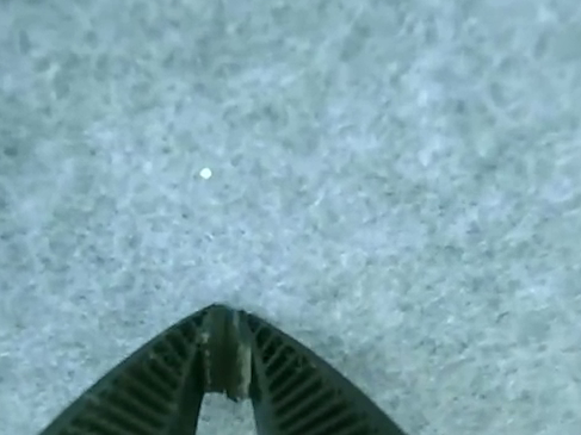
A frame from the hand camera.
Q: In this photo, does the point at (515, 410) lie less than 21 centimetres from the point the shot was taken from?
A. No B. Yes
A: B
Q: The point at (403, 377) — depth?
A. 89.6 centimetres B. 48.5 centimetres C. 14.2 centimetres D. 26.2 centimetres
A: C
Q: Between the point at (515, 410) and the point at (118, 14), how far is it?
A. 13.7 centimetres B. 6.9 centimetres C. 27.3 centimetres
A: A
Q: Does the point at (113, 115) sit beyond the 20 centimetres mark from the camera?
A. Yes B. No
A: B
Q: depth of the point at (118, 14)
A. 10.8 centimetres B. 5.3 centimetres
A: A
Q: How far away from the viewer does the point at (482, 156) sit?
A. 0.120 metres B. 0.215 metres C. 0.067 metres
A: A
